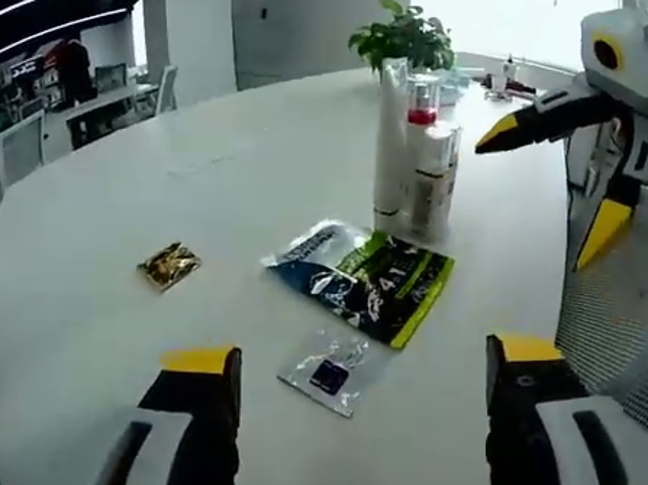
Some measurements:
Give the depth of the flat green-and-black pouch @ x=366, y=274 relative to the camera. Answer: Close to 0.289 m.
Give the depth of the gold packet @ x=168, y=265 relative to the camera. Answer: Close to 0.314 m.
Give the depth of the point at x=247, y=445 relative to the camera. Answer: Close to 0.171 m.
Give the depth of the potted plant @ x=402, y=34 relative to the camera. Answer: Close to 0.850 m.
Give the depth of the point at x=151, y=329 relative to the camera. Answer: Close to 0.247 m.
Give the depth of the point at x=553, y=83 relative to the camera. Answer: Close to 1.538 m.
